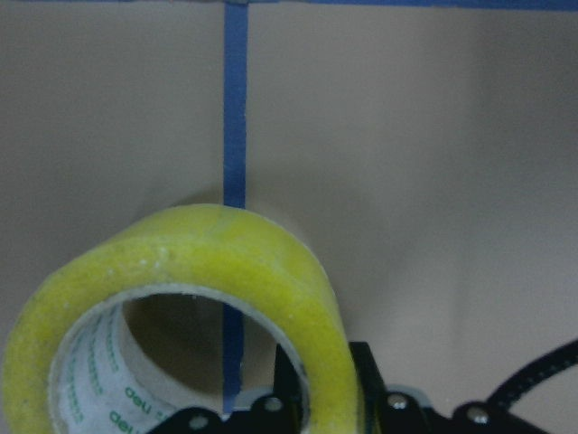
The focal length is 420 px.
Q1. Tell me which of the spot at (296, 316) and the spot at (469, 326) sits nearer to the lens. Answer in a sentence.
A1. Weighing the spot at (296, 316) against the spot at (469, 326) for camera distance, the nearer is the spot at (296, 316).

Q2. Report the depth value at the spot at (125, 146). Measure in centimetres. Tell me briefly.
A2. The depth of the spot at (125, 146) is 18.4 centimetres.

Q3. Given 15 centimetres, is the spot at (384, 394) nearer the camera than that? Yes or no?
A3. yes

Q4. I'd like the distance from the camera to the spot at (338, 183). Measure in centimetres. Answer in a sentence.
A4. The estimated depth of the spot at (338, 183) from the camera is 18.7 centimetres.

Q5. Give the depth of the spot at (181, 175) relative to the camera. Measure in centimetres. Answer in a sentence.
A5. The distance between the lens and the spot at (181, 175) is 18.6 centimetres.

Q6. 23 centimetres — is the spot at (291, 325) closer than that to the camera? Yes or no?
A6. yes

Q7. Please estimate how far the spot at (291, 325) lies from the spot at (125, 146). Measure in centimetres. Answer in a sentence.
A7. The distance separating the spot at (291, 325) and the spot at (125, 146) is roughly 11.4 centimetres.

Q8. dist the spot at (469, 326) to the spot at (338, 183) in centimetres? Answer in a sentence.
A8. The 3D distance between the spot at (469, 326) and the spot at (338, 183) comes to 9.3 centimetres.

